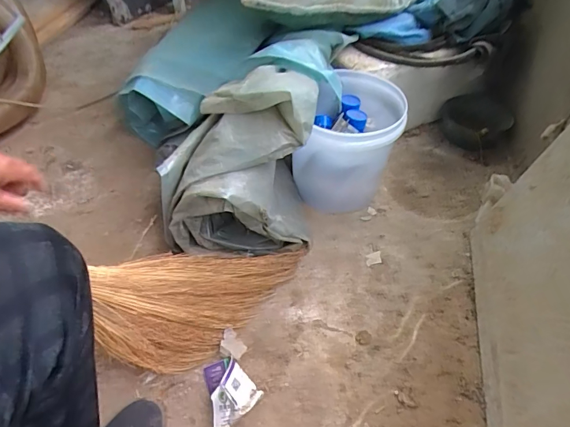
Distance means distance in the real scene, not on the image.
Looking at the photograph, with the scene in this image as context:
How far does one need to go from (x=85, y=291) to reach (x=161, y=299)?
11.54 inches

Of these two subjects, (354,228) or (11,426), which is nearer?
(11,426)

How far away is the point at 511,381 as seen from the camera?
1.947 feet

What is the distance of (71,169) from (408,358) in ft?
2.917

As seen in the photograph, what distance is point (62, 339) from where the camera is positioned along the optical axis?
348 millimetres

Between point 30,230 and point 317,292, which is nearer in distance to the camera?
point 30,230

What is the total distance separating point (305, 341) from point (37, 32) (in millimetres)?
1461

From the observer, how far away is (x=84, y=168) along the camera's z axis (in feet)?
3.301

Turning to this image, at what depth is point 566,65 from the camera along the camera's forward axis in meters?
0.803

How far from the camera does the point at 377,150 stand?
29.68 inches

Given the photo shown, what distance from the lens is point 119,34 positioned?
4.592 ft

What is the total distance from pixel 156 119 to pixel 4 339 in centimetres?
72.2

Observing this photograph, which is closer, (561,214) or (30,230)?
(30,230)

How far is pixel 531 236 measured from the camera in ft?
2.140

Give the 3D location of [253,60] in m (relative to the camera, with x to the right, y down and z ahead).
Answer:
(-0.060, -0.290, 0.758)

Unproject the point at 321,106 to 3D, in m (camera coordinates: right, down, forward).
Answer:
(0.078, -0.230, 0.859)

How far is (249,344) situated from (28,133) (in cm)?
85.7

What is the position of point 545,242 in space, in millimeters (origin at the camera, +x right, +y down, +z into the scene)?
(399, 45, 613)

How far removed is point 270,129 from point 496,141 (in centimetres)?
64.8

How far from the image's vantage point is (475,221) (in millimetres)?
879

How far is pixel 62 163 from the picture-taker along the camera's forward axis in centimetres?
100.8

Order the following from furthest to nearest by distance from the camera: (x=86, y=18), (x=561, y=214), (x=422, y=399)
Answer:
(x=86, y=18), (x=422, y=399), (x=561, y=214)

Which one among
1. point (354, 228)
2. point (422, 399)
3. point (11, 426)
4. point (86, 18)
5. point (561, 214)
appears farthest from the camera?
point (86, 18)
